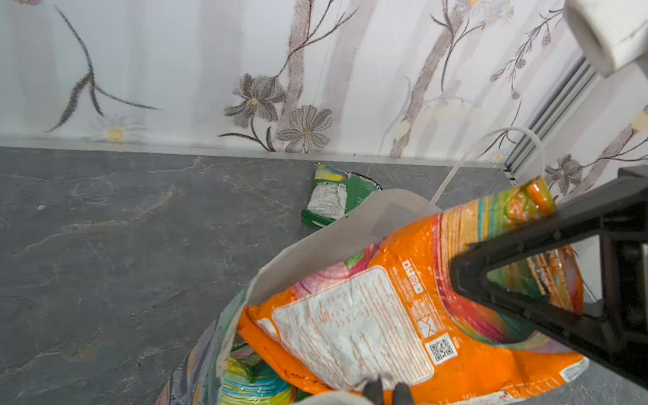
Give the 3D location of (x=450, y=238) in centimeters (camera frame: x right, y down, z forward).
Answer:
(5.6, 1.4, 14.9)

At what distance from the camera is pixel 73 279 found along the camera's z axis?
44.2cm

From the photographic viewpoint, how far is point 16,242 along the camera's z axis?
1.489 ft

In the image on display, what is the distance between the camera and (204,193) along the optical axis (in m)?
0.56

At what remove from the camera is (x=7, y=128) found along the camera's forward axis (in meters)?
0.55

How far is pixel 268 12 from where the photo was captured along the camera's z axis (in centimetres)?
51.8

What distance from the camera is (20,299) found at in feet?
1.38

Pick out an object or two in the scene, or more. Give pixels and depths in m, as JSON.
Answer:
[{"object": "held orange packet", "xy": [391, 320], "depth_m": 0.162}]

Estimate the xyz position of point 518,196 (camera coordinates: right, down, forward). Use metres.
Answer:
(0.079, -0.002, 0.134)

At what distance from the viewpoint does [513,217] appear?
13.3 cm

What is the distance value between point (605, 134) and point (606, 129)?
1.0 centimetres

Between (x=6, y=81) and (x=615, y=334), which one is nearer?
(x=615, y=334)

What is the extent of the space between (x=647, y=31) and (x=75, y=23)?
0.57 metres

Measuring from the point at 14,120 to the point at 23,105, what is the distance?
2.6cm

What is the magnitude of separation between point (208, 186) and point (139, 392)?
26.4 centimetres

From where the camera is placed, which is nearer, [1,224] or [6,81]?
[1,224]

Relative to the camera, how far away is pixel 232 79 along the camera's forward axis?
1.893ft

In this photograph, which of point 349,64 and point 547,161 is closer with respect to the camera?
point 349,64
